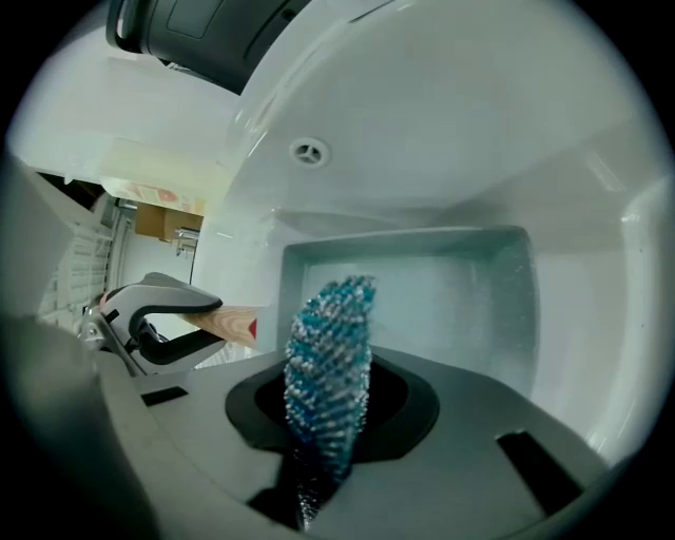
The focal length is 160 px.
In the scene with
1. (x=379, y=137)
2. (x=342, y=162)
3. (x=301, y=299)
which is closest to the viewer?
(x=379, y=137)

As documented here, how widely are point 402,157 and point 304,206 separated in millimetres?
106

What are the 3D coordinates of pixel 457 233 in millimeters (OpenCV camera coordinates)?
(84, -24, 95)

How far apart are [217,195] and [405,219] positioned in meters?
0.261

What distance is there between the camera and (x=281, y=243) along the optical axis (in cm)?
18.2

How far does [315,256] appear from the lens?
0.516 ft

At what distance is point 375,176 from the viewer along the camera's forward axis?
10.1cm

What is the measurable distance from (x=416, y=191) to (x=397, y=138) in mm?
45

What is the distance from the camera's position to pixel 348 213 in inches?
6.11

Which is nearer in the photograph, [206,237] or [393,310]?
[393,310]

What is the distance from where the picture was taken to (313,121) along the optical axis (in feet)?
0.226

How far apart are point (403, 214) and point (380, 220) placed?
0.025 m

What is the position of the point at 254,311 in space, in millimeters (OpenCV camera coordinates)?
(-76, 41, 134)

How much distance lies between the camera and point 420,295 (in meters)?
0.123

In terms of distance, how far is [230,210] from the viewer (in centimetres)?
19.4

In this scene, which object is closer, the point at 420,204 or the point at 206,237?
the point at 420,204

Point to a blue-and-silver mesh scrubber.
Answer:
(329,354)

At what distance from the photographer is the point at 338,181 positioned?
11.4 centimetres

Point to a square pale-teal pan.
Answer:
(464,291)
